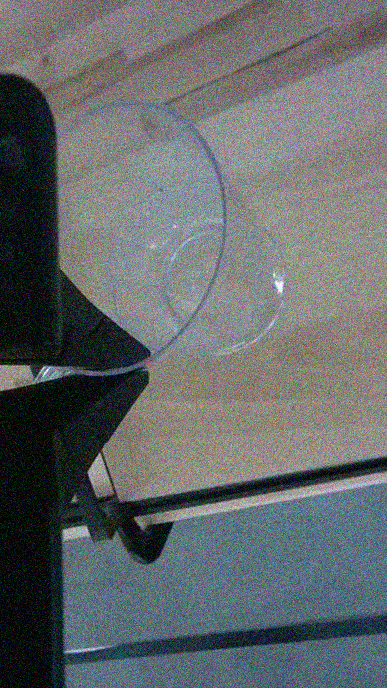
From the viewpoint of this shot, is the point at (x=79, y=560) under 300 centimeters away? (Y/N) Y
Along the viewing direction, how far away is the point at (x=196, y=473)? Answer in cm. It's roughly 20.2 centimeters from the lens.
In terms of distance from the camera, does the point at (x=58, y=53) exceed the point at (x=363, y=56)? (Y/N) Y
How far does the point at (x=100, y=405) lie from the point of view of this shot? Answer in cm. It's roughly 7.6 centimeters from the lens.
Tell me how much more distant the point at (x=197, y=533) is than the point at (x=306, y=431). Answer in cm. 115.3 centimeters more distance.
